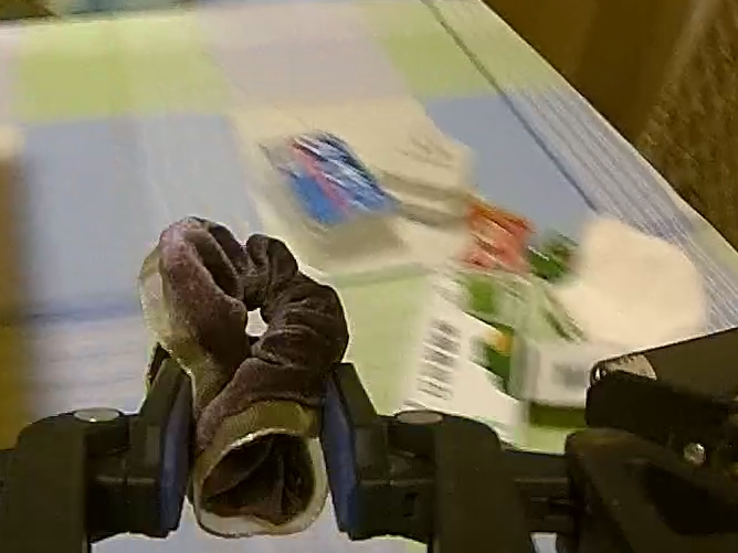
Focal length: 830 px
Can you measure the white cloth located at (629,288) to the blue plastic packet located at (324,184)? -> 182mm.
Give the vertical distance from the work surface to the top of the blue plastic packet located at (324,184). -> 31mm.
